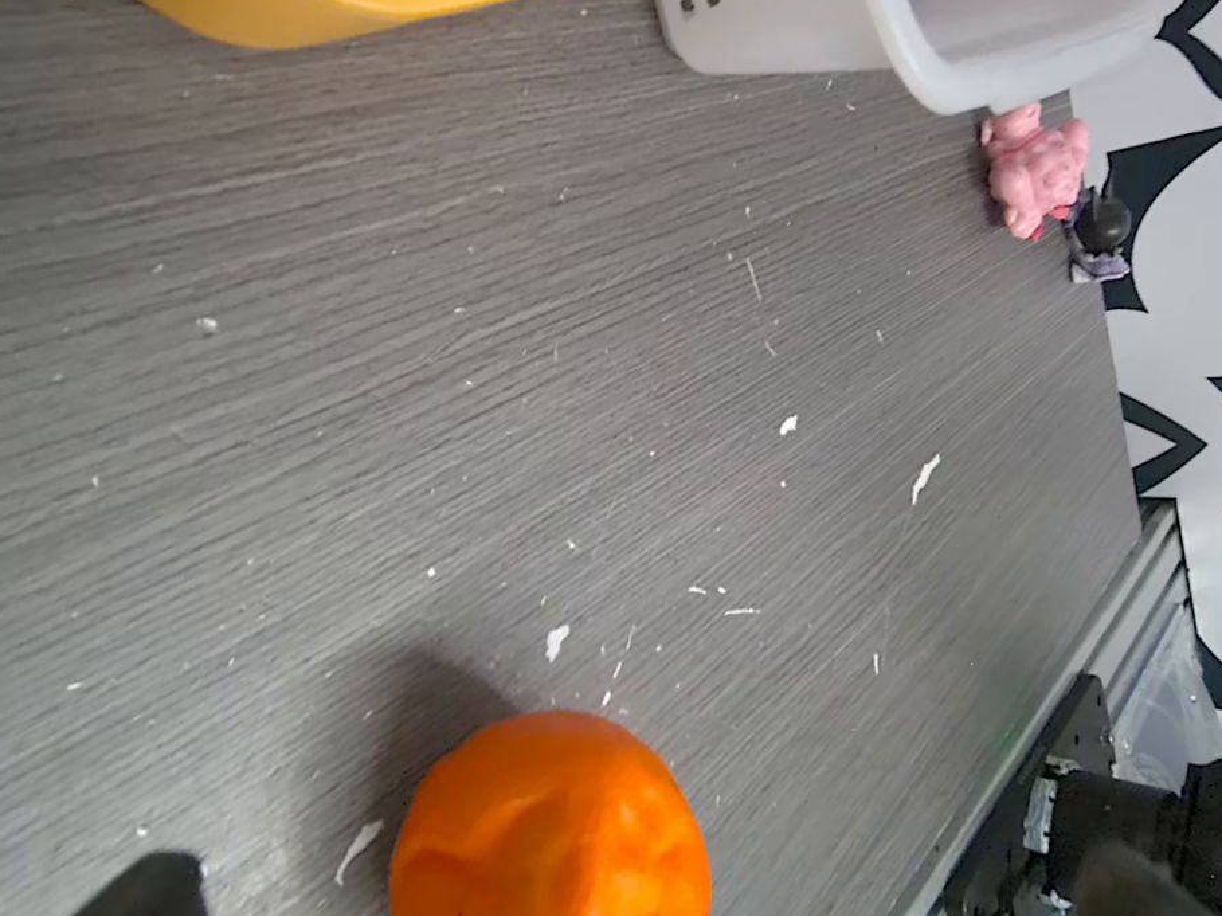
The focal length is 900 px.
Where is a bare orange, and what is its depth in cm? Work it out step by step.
Position in the image: (553, 861)
Edges: (390, 879), (709, 879)
Span in the image = 709 − 390 = 319 px
Actual span ≈ 7.7 cm
Depth = focal length × actual span ÷ span in the image = 900 × 7.7 ÷ 319 = 21.7 cm
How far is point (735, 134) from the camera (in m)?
0.35
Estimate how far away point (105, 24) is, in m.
0.20
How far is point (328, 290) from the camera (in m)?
0.23
